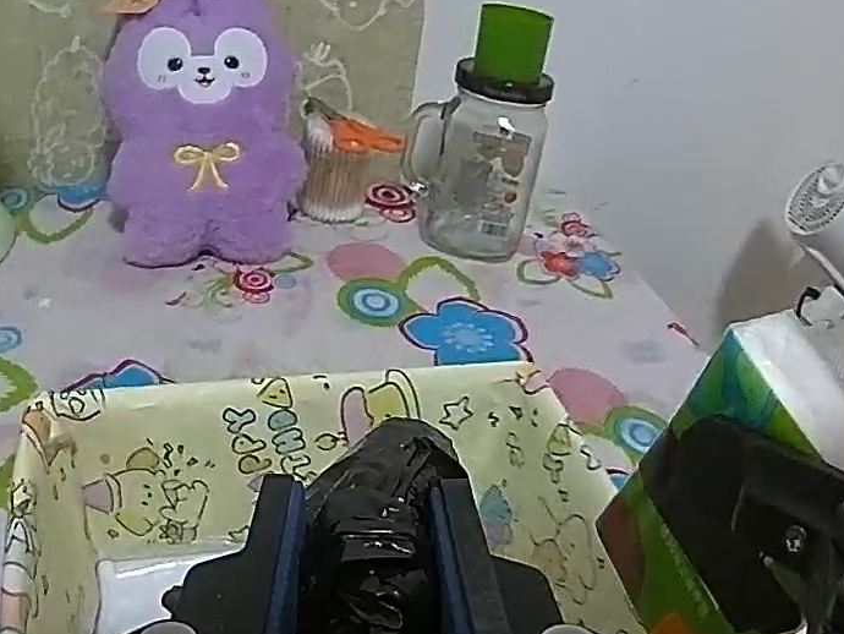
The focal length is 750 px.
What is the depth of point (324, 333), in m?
0.47
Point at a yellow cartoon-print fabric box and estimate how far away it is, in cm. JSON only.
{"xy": [121, 473], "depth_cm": 26.4}
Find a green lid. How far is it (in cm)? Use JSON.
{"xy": [509, 53], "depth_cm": 49.3}
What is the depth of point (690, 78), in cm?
68.7
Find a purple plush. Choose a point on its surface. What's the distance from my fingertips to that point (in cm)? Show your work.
Where the fingertips would meet: pixel (356, 499), depth ≈ 13.1 cm
Purple plush: pixel (197, 80), depth ≈ 49.0 cm
Forward = object depth − fingertip depth = 49.0 − 13.1 = 35.9 cm
Right of the fingertips ≈ -10.9 cm
Down from the fingertips ≈ -18.7 cm
Straight-line distance = √(forward² + right² + down²) = √(35.9² + (-10.9)² + (-18.7)²) = 41.9 cm
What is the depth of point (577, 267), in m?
0.58
